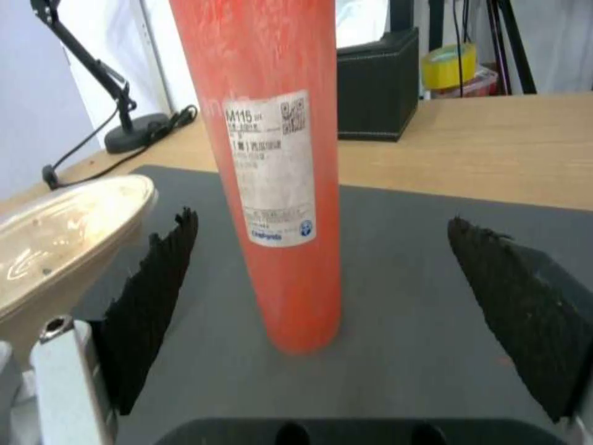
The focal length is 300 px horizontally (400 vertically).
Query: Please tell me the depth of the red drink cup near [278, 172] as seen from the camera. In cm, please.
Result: Depth: 14.1 cm.
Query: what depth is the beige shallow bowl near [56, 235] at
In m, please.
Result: Approximately 0.277 m.
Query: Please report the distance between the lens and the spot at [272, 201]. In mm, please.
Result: It's roughly 148 mm from the lens.
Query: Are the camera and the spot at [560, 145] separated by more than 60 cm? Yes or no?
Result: no
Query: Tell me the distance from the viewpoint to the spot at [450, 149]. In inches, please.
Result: Its depth is about 14.4 in.
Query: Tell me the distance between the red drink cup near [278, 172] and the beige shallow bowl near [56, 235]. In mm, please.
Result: Approximately 256 mm.
